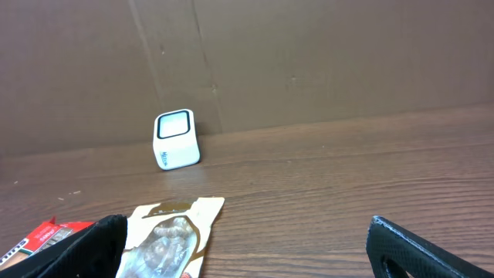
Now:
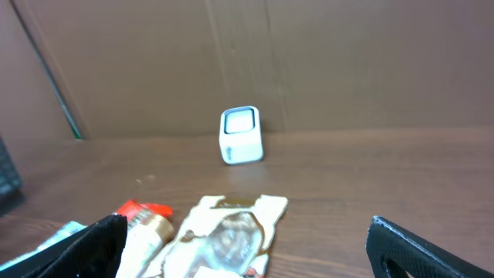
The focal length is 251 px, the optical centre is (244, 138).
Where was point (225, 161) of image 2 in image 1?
[161, 167]
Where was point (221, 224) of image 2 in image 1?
[153, 232]
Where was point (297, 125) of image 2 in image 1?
[234, 125]
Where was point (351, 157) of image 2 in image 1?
[284, 152]
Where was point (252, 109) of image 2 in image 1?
[187, 111]
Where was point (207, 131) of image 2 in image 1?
[140, 139]
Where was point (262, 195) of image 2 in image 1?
[199, 198]
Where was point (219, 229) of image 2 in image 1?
[151, 238]
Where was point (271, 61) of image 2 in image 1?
[203, 62]
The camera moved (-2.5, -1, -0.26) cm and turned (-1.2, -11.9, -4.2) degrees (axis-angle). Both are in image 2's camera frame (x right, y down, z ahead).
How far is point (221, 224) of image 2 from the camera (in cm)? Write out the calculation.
In image 1: (153, 232)
Lens distortion: small
Without the rotation = (153, 232) rotated by (1.2, 11.9, 4.2) degrees = (203, 217)
Shift in x = 203 − 221 = -18 px
Pixels from centre = 203 − 244 = -41 px
Depth = (focal length × move right − pixels from centre × move ahead) ÷ shift = (251 × (-2.5) − (-41) × (-0.26)) ÷ (-18) = (-627.5 − 10.66) ÷ (-18) = -638.16 ÷ (-18) = 35.5 cm
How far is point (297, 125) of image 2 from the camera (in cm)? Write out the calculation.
In image 1: (234, 125)
Lens distortion: small
Without the rotation = (234, 125) rotated by (1.2, 11.9, 4.2) degrees = (288, 121)
Shift in x = 288 − 297 = -9 px, too small to triangulate
Estimated depth ≈ 65.4 cm
